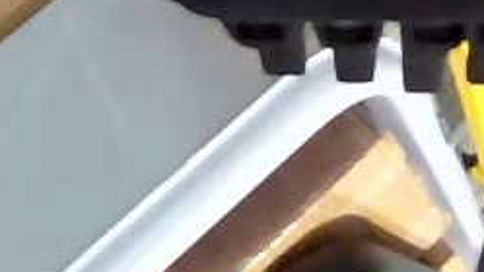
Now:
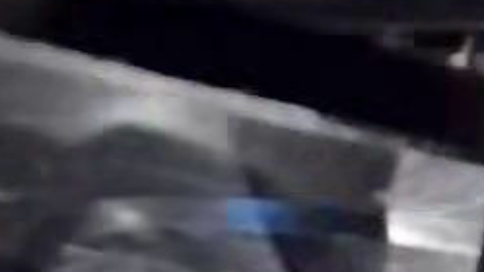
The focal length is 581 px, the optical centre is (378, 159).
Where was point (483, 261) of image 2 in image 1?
on the gripper
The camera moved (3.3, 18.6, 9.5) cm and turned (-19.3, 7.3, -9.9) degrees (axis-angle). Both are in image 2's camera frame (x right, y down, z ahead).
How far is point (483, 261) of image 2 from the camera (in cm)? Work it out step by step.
Match in image 1: it moves with the camera, so can't triangulate
Depth ≈ 7.5 cm
